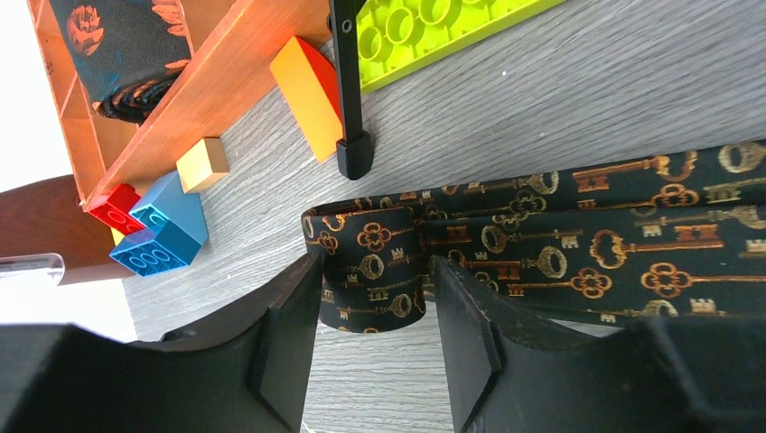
Scanning this photo from bottom to top, which do you reach first, the blue brick at (166,205) or the orange block at (302,68)?
the blue brick

If grasping right here misses the blue brick at (166,205), was the gripper too far to the left or right in the camera view?
right

Suppose the robot picks up the blue brick at (166,205), then the orange block at (302,68). Which way does its hand move between the picks, left or right?
right

If detections are sorted by top-left-origin y in descending order, which comes first, the orange block at (302,68) or the blue brick at (166,205)?
the blue brick

